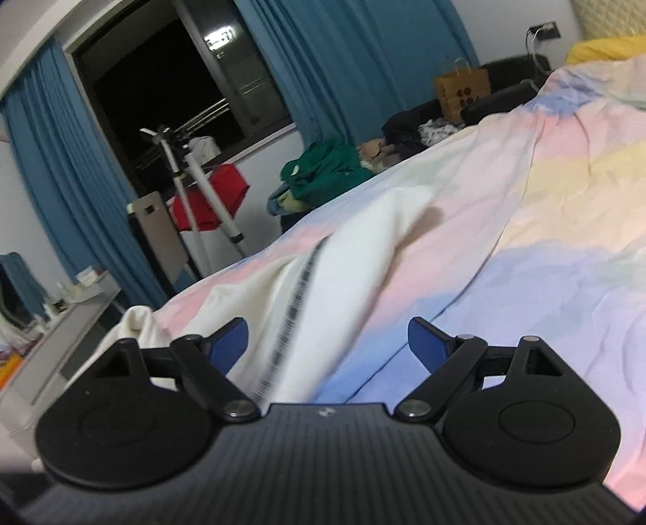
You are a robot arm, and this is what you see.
the chair located at (162, 238) to the point at (222, 138) straight line (cm)	100.2
d(the paper bag located at (462, 91), the bedspread located at (545, 226)) (cm)	145.0
the bedspread located at (545, 226) vs the paper bag located at (462, 91) nearer	bedspread
the point at (496, 263)/the white tripod located at (204, 183) farther from lens	white tripod located at (204, 183)
depth offset the chair located at (162, 238) relative to the point at (573, 156) (cm)	66.9
